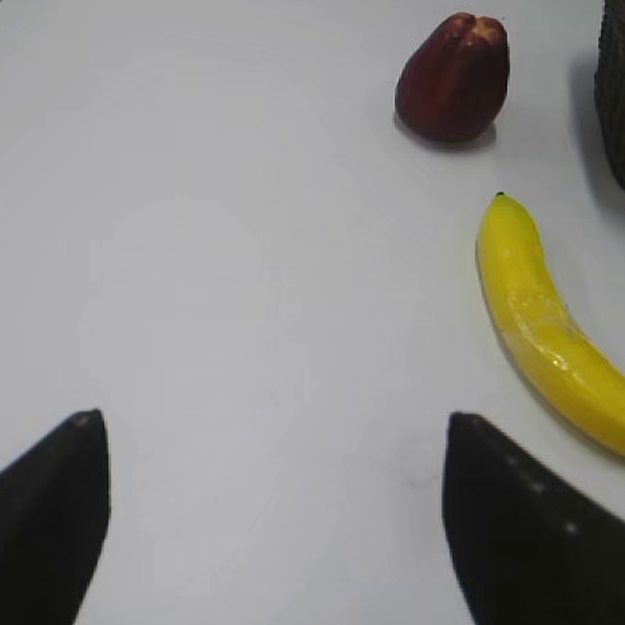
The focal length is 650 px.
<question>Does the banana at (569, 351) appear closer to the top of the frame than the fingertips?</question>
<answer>yes</answer>
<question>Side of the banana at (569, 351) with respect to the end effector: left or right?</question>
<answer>right</answer>
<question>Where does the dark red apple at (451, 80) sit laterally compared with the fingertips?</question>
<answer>right 12.2 centimetres</answer>
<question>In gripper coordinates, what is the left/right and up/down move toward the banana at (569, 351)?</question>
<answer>right 16.6 centimetres and down 9.1 centimetres</answer>
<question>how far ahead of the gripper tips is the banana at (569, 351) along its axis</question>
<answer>23.2 centimetres</answer>
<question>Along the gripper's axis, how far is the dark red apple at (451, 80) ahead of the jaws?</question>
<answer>36.9 centimetres</answer>
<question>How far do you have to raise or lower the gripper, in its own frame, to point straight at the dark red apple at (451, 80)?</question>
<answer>up 4.6 centimetres</answer>
